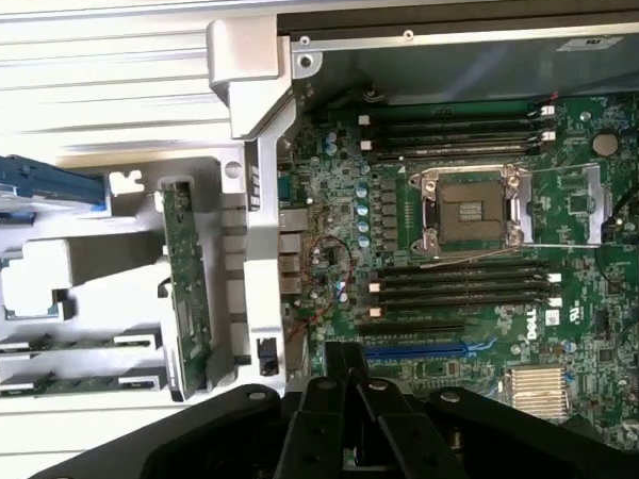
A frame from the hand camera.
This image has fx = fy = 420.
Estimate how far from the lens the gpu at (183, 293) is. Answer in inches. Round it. 12 inches.
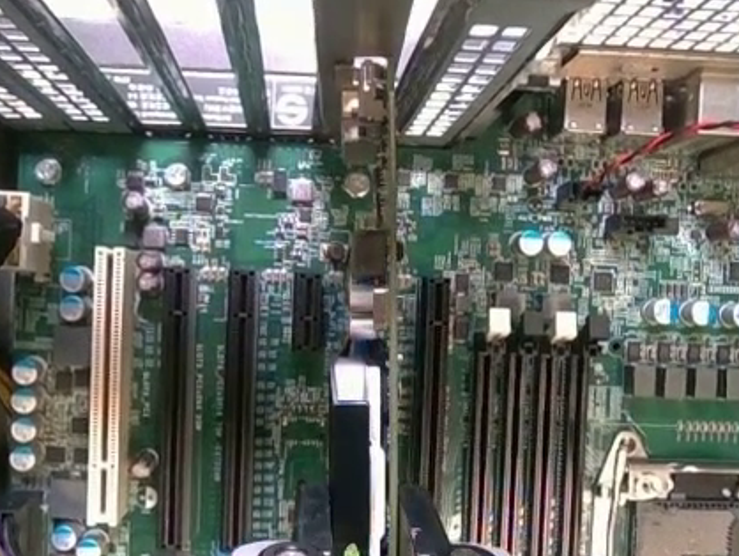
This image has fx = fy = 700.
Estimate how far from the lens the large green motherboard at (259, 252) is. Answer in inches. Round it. 9 inches.
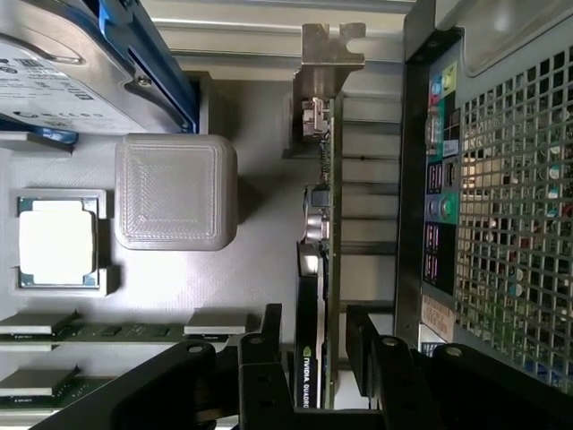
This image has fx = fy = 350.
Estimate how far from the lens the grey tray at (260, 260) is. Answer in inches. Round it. 9 inches.
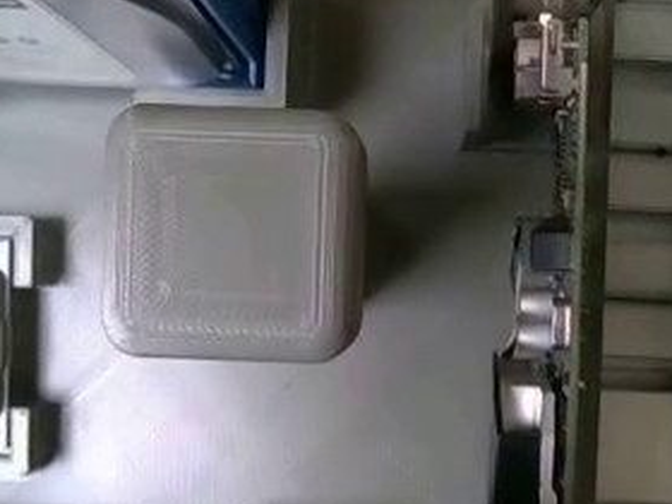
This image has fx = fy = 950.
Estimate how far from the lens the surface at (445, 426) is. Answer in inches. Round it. 10 inches.
